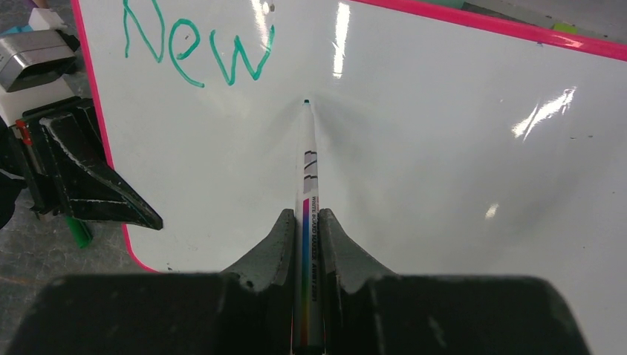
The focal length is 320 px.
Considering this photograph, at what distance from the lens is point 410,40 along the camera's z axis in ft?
0.529

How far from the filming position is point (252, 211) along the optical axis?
9.94 inches

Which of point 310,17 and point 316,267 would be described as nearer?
point 316,267

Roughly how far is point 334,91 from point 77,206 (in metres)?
0.262

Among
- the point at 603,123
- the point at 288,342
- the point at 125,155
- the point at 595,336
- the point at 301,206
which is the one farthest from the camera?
the point at 125,155

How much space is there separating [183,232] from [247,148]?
123 mm

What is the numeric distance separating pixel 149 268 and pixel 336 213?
0.240 meters

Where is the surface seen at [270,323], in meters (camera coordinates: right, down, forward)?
(-0.007, 0.025, 0.054)

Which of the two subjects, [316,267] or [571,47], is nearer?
[316,267]

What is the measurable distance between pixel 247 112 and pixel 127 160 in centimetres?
13.2

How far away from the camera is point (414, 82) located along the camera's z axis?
0.170 meters

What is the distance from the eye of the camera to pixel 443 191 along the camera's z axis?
193 mm

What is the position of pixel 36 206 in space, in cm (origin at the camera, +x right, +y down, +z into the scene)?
(-24.7, 2.6, 28.1)

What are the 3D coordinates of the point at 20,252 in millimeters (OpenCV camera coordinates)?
(-350, 90, 378)

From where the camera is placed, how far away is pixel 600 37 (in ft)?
1.302

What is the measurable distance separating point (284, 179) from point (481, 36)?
0.143 m

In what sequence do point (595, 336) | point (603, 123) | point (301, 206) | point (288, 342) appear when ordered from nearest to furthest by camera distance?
point (288, 342) < point (301, 206) < point (603, 123) < point (595, 336)

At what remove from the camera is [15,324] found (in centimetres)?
36.3

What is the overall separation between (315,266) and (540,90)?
138 millimetres

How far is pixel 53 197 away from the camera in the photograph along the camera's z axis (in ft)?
0.928

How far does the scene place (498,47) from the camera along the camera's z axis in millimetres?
151

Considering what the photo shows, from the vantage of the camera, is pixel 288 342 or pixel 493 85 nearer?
pixel 288 342

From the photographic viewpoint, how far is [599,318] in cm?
20.0
